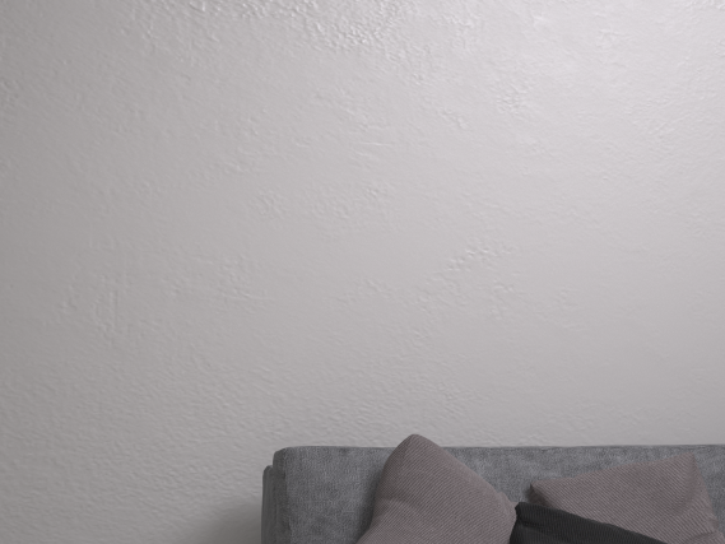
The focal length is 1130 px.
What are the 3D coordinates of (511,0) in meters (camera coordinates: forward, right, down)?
(2.80, 0.37, -0.67)

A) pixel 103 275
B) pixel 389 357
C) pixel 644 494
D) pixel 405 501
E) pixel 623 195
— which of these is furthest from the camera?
pixel 623 195

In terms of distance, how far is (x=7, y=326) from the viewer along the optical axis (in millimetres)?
2448

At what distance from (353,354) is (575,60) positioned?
94cm

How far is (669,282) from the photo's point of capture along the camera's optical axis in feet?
9.46

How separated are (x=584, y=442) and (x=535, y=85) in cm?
90

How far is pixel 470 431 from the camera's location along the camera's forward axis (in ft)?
8.90

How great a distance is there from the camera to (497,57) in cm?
279

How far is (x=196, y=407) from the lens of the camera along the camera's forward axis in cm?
254

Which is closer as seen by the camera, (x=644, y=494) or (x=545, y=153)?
(x=644, y=494)

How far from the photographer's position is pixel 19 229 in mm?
2467

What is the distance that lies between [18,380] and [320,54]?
3.28ft

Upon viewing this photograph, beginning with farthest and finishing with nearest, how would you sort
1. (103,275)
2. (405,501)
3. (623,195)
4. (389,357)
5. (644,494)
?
(623,195) → (389,357) → (103,275) → (644,494) → (405,501)

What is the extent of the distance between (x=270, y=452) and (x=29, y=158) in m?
0.83

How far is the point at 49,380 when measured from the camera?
2.46m

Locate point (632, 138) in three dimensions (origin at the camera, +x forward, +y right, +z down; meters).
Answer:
(2.88, 0.69, -0.34)

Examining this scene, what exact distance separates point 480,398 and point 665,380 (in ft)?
1.69

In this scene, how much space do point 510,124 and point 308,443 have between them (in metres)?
0.92

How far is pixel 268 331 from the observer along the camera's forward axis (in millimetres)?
2597

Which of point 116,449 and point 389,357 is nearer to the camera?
point 116,449

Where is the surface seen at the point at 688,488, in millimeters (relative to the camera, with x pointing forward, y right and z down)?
(2368, 699, 464)

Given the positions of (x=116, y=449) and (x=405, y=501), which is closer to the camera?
(x=405, y=501)

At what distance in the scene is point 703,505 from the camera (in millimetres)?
2360
